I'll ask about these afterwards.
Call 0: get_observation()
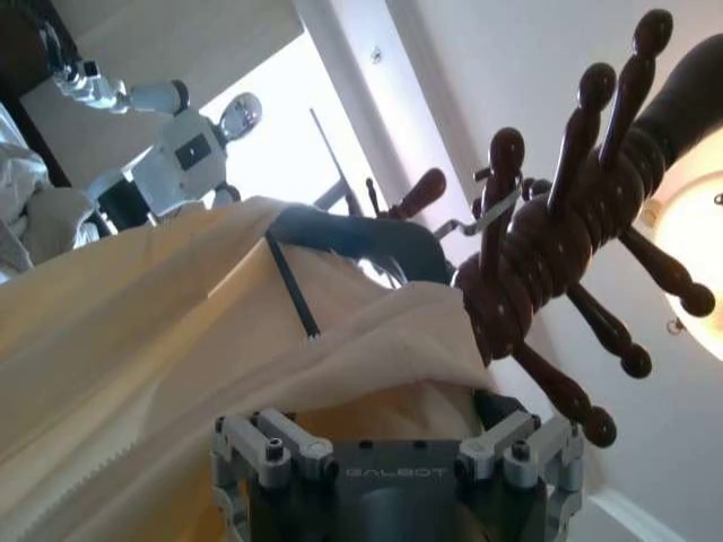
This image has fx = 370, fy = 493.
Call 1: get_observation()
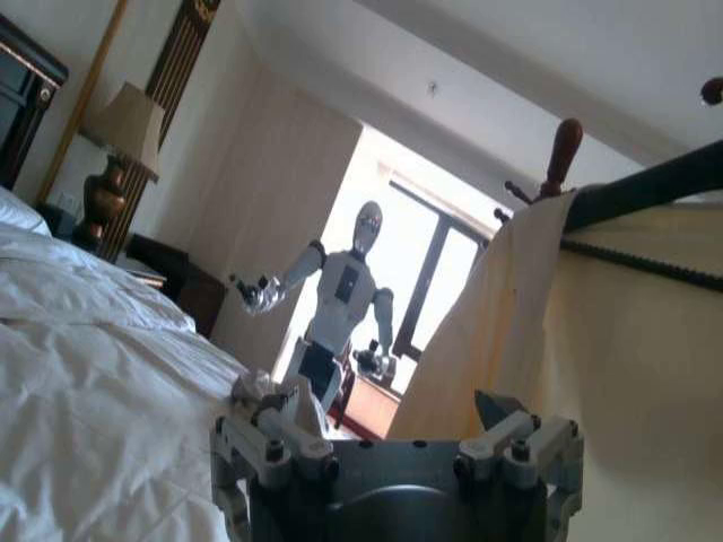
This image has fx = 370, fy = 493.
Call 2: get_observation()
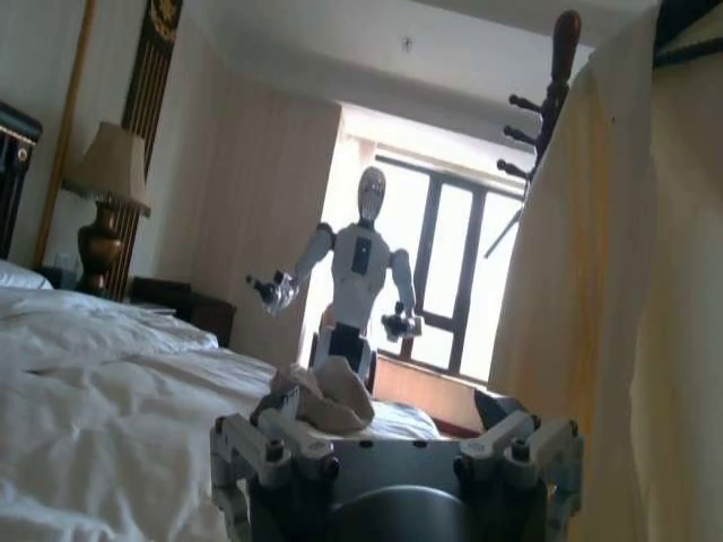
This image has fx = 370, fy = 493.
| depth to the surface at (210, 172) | 356 cm. |
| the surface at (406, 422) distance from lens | 131 cm. |
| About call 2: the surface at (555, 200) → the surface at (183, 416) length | 83 cm. |
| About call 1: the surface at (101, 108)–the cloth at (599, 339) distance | 270 cm. |
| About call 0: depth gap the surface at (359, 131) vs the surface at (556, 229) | 297 cm. |
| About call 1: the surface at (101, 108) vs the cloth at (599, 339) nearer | The cloth at (599, 339). |
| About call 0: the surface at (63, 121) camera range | 275 cm. |
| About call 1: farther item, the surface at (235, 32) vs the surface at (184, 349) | The surface at (235, 32). |
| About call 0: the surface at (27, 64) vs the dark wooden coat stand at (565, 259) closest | The dark wooden coat stand at (565, 259). |
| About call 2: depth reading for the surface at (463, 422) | 426 cm. |
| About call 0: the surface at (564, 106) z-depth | 184 cm. |
